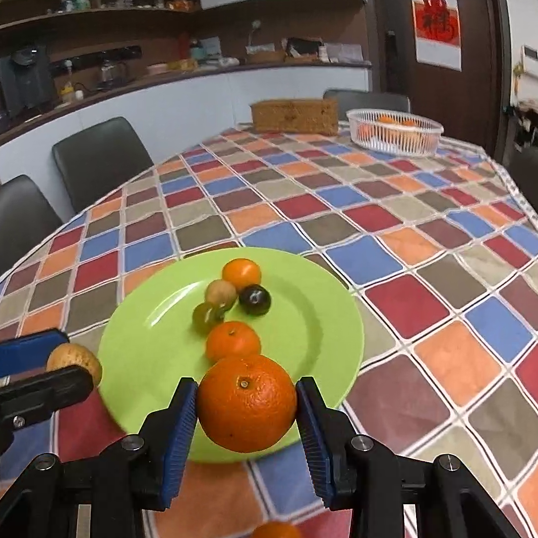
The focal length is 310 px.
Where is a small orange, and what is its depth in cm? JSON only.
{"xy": [229, 338], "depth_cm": 21.2}
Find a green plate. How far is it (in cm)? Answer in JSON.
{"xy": [312, 329], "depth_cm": 24.4}
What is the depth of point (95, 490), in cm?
5.3
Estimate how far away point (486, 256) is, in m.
0.30
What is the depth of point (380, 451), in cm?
6.8
